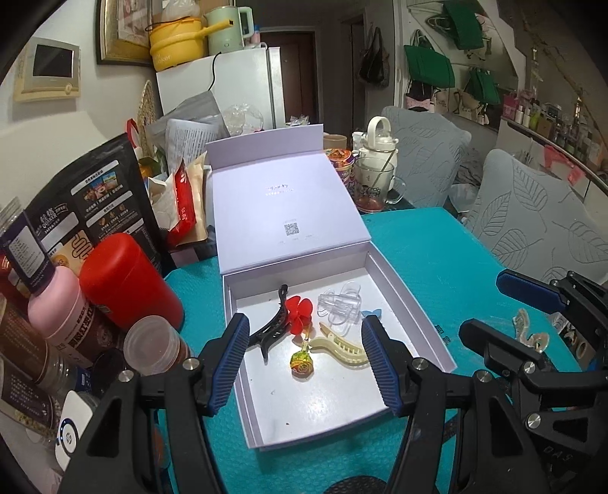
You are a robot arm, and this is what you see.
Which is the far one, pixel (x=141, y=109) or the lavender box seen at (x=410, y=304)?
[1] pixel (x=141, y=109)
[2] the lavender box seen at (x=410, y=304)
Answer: 1
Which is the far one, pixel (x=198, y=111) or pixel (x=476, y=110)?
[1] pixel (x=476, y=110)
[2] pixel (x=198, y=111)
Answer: 1
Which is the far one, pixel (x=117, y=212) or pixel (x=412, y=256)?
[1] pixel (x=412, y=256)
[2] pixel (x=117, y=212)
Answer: 1
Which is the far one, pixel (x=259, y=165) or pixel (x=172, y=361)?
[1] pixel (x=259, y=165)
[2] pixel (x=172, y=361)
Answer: 1
